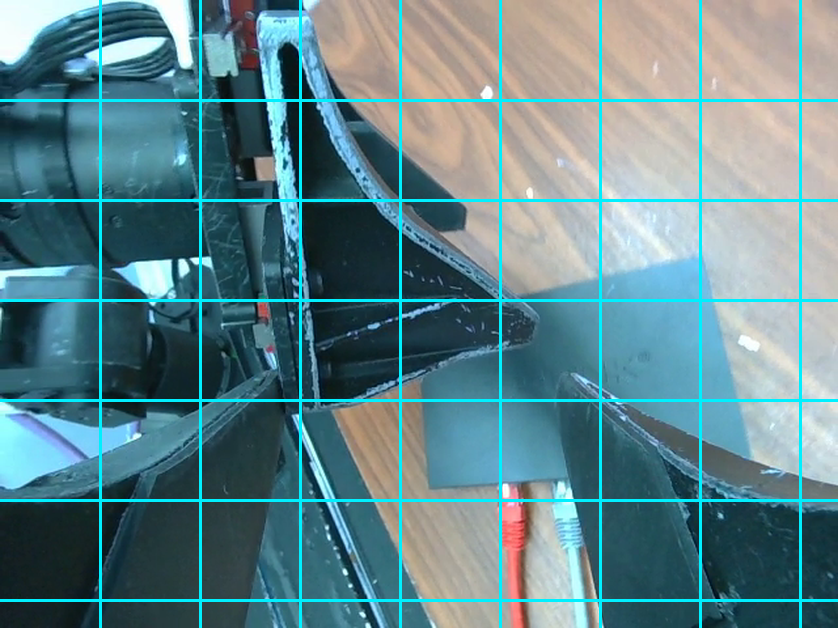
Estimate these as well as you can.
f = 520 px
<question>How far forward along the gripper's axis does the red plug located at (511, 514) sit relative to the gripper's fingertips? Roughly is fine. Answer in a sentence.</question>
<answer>The fingertips would come level with the red plug located at (511, 514) after a forward move of 13 millimetres.</answer>
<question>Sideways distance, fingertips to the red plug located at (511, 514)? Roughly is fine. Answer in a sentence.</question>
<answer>I need to move sideways to line up with the red plug located at (511, 514), and the move is 44 millimetres right.</answer>
